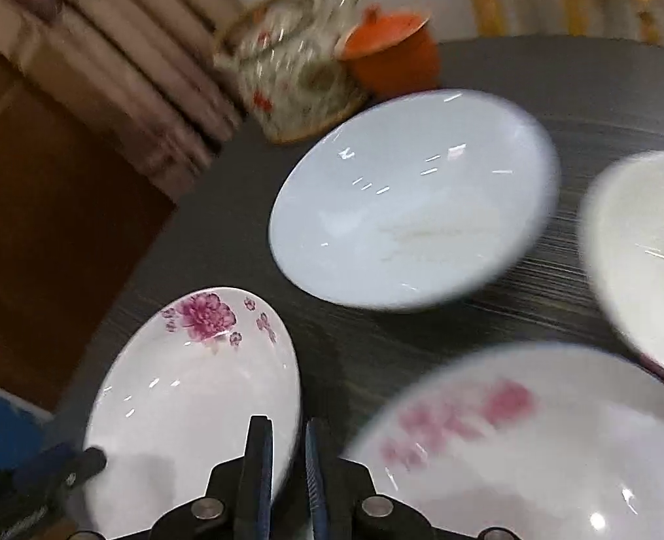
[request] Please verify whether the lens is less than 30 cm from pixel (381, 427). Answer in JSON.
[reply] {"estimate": true}
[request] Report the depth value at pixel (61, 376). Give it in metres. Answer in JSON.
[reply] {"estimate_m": 0.798}
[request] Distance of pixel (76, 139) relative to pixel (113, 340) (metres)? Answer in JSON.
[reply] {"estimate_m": 0.637}
